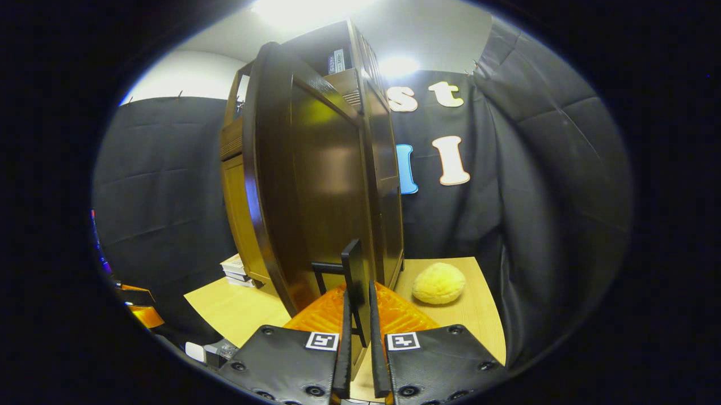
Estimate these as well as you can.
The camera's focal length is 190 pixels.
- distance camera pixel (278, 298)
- 57.5 centimetres
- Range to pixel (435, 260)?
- 78.8 centimetres
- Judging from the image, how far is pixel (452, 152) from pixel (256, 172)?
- 99.3 centimetres
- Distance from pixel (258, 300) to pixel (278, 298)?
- 9.0 centimetres
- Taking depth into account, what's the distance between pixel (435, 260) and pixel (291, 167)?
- 85.5 centimetres
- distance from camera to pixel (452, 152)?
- 86.0 centimetres
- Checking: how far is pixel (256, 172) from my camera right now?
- 9.7 centimetres
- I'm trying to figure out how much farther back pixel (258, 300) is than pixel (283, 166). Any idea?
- 42.3 centimetres
